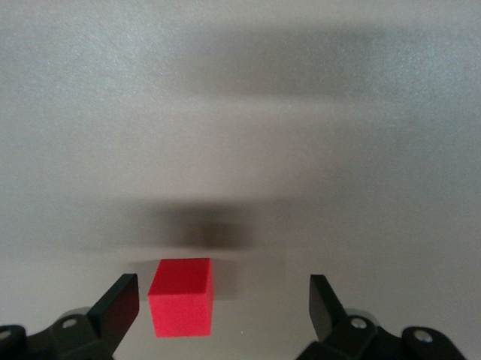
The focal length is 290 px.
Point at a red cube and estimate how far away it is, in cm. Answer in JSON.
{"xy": [180, 296], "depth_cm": 17.3}
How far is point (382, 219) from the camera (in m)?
0.19
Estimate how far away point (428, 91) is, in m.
0.16
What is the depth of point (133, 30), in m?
0.15
